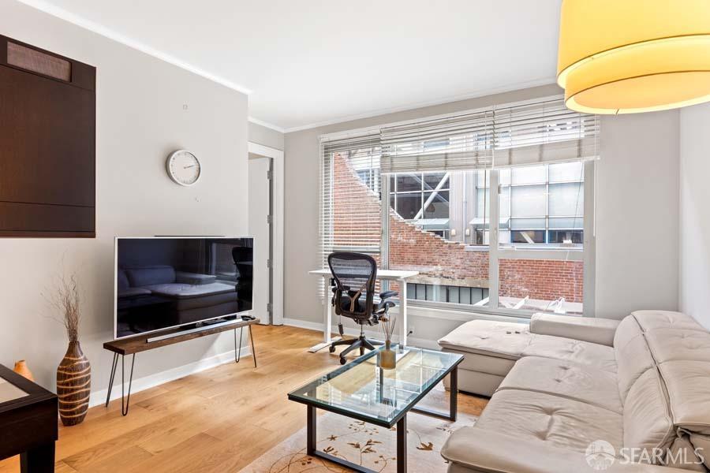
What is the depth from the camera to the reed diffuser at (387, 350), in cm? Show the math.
Opposite edges: (387, 318), (387, 369)
Physical size parallel to the image plane: about 33.0 cm
Apparent size = 369 - 318 = 51 px
Focal length: about 400 px
Distance from the camera = focal length * physical size / apparent size = 400 * 33.0 / 51 = 258.8 cm
